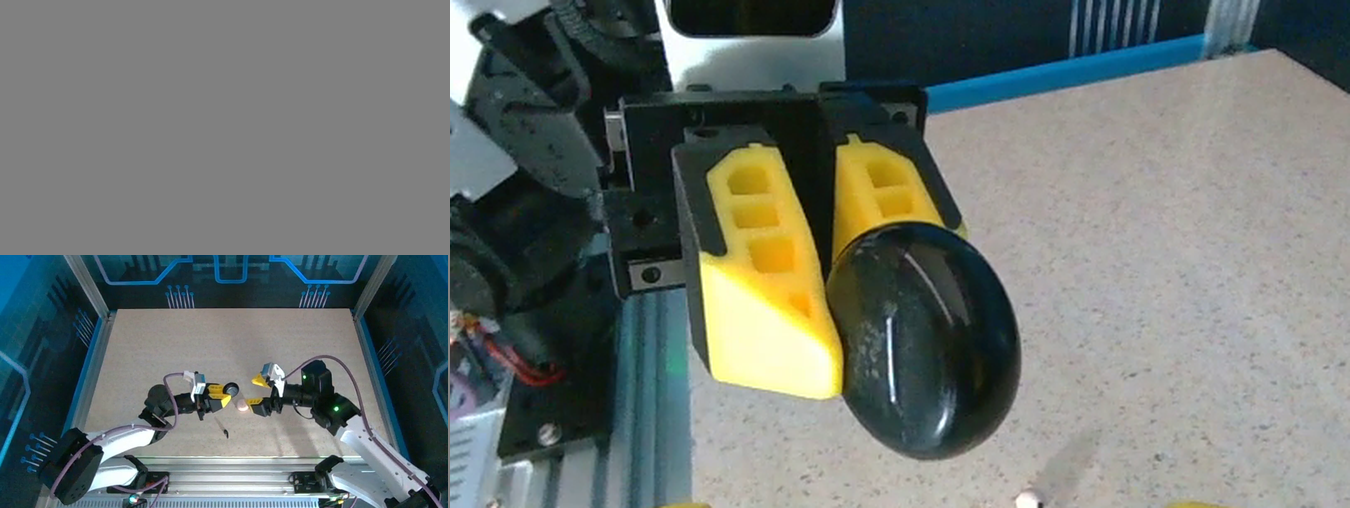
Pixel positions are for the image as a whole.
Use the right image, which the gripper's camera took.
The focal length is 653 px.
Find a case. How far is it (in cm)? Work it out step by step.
Pixel: (926, 338)
Edges: (907, 223), (946, 458)
Span in pixels = sqrt((946 - 907)^2 + (458 - 223)^2) = 238 px
Actual span: about 4.6 cm
Depth = focal length * actual span / span in pixels = 653 * 4.6 / 238 = 12.6 cm
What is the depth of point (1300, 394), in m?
0.424
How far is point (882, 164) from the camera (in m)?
0.171
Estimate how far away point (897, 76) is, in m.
0.771
